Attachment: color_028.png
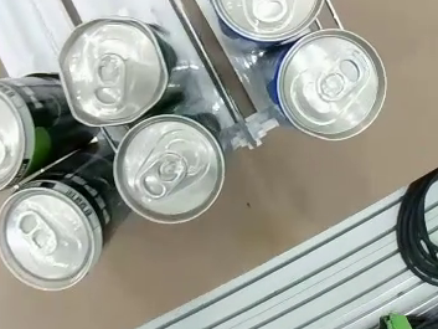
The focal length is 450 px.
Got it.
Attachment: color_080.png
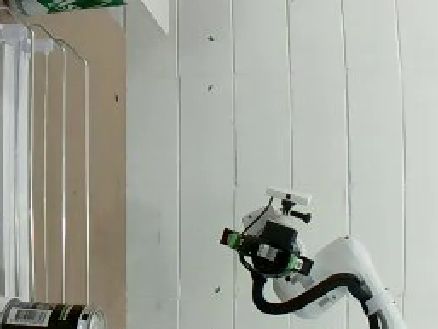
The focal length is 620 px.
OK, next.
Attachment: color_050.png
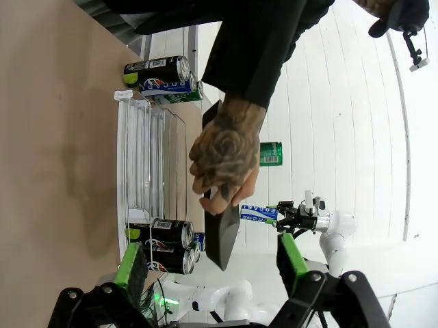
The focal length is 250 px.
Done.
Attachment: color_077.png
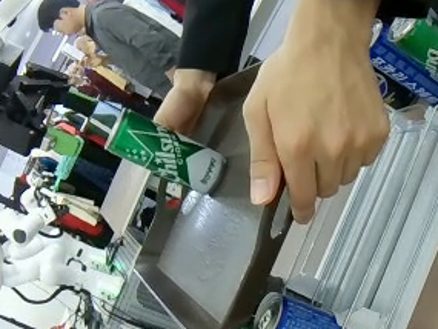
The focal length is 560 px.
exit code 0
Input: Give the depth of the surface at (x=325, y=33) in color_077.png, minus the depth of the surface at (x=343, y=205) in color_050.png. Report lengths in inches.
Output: -62.8 in.
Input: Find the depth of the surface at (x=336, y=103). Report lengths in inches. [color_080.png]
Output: 84.5 in.
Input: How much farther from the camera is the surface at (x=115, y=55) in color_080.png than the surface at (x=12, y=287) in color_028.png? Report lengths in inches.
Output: 26.7 in.
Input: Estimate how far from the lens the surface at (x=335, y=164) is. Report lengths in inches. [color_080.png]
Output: 84.2 in.
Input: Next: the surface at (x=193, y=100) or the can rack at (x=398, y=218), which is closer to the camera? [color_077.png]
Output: The can rack at (x=398, y=218).
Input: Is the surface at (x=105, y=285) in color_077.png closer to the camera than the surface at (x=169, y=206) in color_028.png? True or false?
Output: False.
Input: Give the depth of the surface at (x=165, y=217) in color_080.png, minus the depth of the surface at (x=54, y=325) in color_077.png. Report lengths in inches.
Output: -36.3 in.
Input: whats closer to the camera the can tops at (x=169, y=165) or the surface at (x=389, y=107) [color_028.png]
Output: The can tops at (x=169, y=165).
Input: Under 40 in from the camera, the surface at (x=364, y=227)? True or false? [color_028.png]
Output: True.
